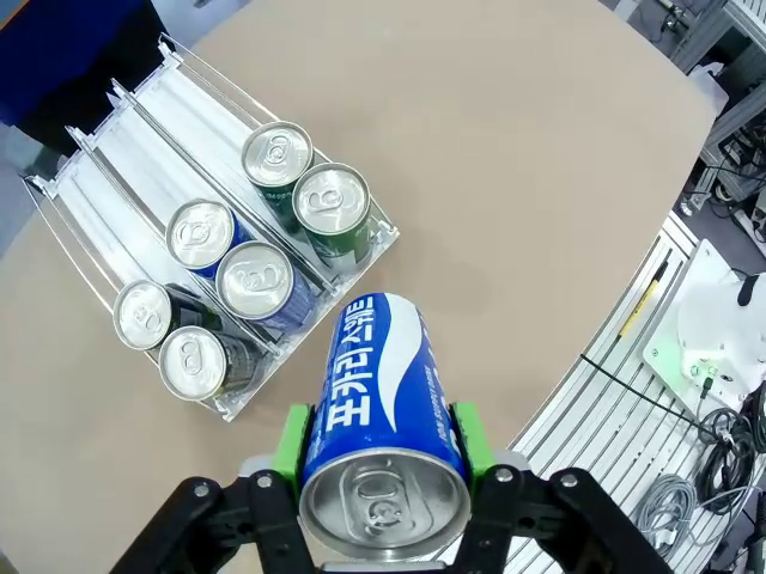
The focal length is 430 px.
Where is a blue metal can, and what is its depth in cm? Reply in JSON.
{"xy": [384, 496], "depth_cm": 10.7}
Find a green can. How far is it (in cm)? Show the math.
Pixel: (330, 196)
Opposite edges: (296, 216), (367, 218)
Size in the image = √((367 − 296)² + (218 − 216)²) = 71 px
Physical size ≈ 4.7 cm
Distance = focal length × physical size / size in the image = 430 × 4.7 / 71 = 28.5 cm
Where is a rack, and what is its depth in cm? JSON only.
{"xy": [165, 150], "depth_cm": 42.6}
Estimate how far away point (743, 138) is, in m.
1.16
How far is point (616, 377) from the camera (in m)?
0.55
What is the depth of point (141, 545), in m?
0.07
